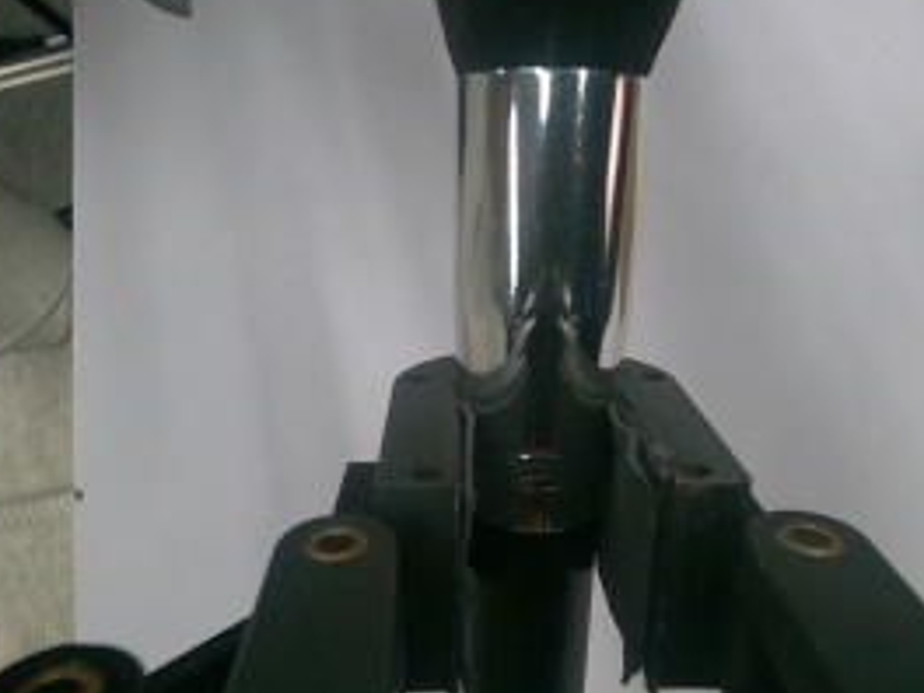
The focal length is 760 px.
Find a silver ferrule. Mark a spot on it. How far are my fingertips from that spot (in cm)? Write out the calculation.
Where the fingertips would meet: pixel (524, 415), depth ≈ 11.2 cm
Silver ferrule: pixel (544, 117), depth ≈ 7.5 cm
Forward = object depth - fingertip depth = 7.5 - 11.2 = -3.7 cm
Right of the fingertips ≈ -0.1 cm
Down from the fingertips ≈ -3.1 cm
Distance = √(forward² + right² + down²) = √((-3.7)² + (-0.1)² + (-3.1)²) = 4.8 cm
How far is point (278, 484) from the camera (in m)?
0.207
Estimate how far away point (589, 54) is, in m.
0.072
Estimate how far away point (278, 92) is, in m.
0.263
